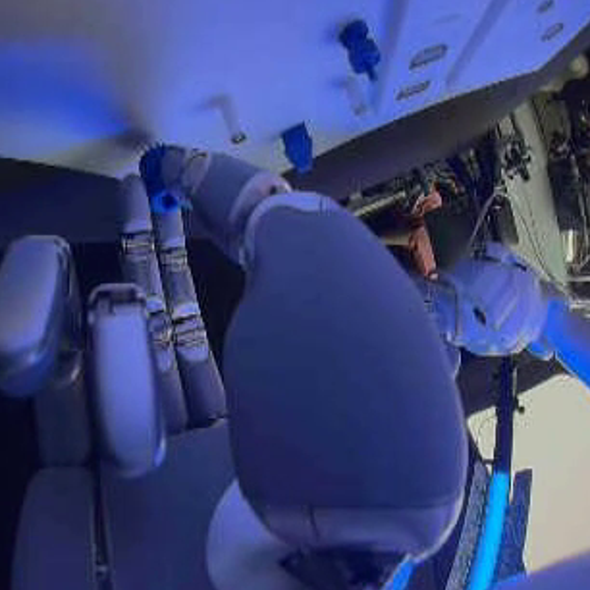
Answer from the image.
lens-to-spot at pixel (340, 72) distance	0.123 meters
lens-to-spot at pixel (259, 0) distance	0.064 meters
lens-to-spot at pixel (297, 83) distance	0.120 meters
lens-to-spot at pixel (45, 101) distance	0.051 meters
